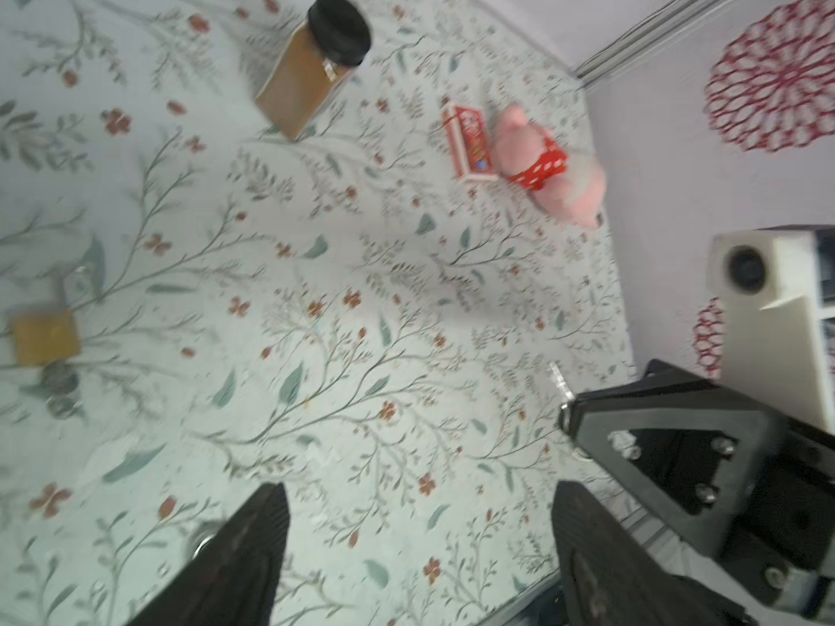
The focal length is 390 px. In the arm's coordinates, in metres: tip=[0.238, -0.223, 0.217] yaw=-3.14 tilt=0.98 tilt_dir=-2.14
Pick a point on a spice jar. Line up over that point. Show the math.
Spice jar: pixel (332, 40)
Where the gripper would land: (206, 450)
Error right in the picture ≈ 0.016 m
Error up in the picture ≈ 0.238 m
Picture right, in the arm's axes = (cos(yaw), sin(yaw)) = (cos(-3.14), sin(-3.14)) = (-1.000, -0.002)
Picture up, in the arm's axes = (-sin(yaw), cos(yaw)) = (0.002, -1.000)
Move = error right * picture right + error up * picture up = 0.016 * (-1.000, -0.002) + 0.238 * (0.002, -1.000) = (-0.016, -0.238) m
Target = tip + move = (0.238, -0.223) + (-0.016, -0.238) = (0.222, -0.461) m
Length of the move = sqrt((-0.016)^2 + (-0.238)^2) = 0.239 m
Lined up to begin with (within 0.02 m)? 0.239 >= 0.02, so no
